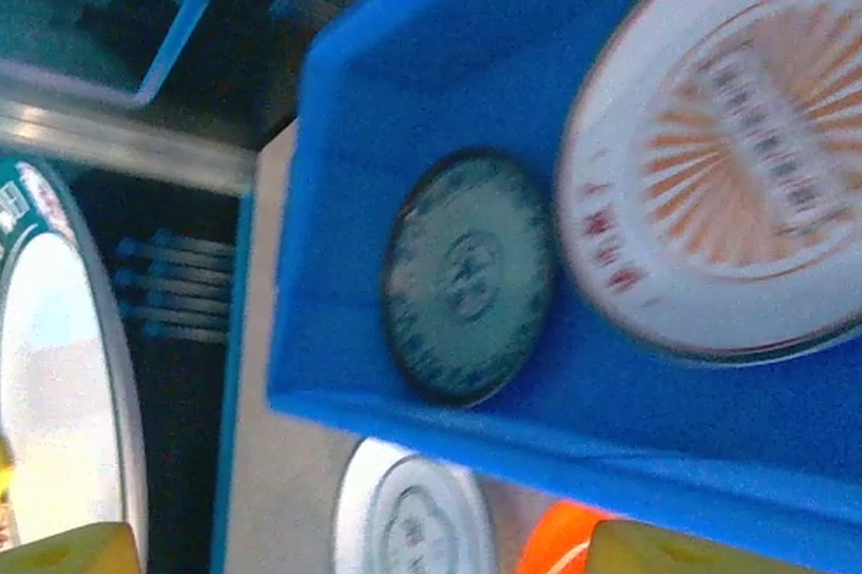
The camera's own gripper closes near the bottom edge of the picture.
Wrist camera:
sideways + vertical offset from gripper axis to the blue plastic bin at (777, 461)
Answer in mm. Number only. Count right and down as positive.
(151, 86)

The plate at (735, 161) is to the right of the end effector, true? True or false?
true

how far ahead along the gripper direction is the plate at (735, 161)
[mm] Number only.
193

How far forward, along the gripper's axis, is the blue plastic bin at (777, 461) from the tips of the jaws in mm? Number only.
125

